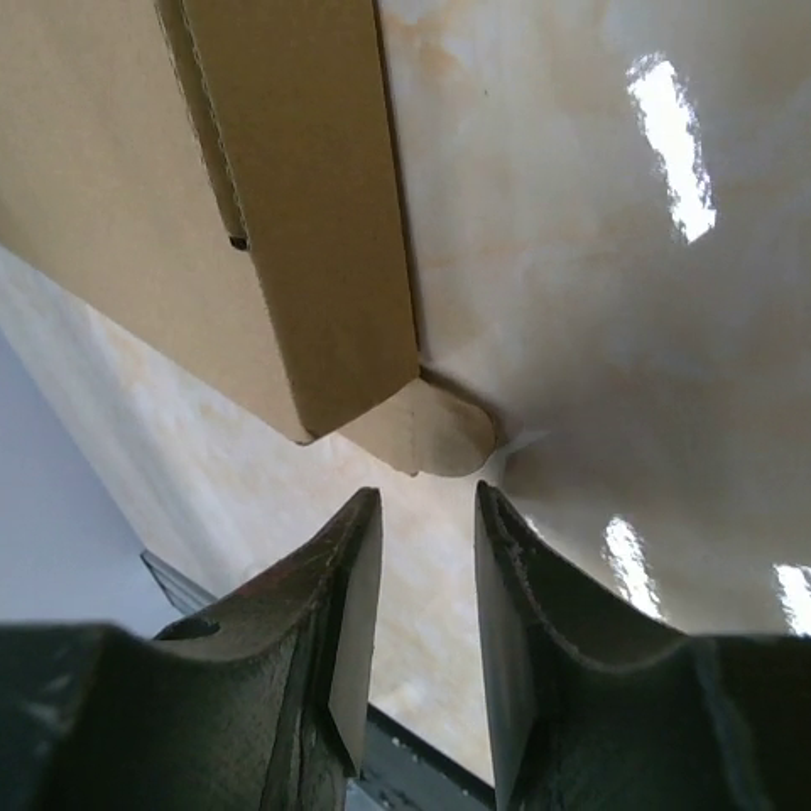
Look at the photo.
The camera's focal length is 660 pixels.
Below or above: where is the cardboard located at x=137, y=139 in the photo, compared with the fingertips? In the photo, the cardboard located at x=137, y=139 is above the fingertips.
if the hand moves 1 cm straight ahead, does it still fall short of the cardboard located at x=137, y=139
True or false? True.
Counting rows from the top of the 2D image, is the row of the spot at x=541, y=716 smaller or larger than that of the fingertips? The row number is larger for the spot at x=541, y=716.
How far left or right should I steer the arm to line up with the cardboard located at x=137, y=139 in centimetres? It comes to 4.8 cm to the left.
